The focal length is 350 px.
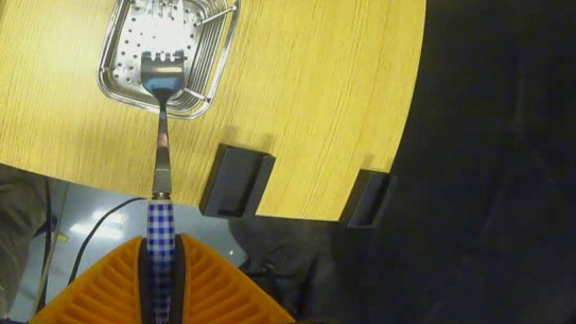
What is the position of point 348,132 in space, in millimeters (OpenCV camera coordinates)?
(70, -36, 396)

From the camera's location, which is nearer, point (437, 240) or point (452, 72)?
point (452, 72)

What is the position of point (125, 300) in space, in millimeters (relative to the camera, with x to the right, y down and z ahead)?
(-45, 52, 93)

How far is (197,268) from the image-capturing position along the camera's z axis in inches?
4.66

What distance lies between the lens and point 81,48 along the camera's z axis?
24.6cm

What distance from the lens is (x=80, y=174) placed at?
28.5 centimetres

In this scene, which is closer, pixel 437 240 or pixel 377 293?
pixel 437 240

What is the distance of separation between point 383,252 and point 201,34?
1.548ft

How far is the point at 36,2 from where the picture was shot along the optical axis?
213mm

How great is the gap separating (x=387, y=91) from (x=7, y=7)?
419 millimetres

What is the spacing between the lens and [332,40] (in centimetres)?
34.9

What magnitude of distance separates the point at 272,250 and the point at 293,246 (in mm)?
94

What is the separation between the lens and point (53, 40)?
23.3cm

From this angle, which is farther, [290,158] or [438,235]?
[438,235]

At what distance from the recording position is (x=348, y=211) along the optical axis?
432 millimetres

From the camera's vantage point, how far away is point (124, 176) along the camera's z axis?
1.001ft

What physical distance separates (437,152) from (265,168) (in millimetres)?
249

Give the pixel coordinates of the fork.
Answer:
(162, 133)
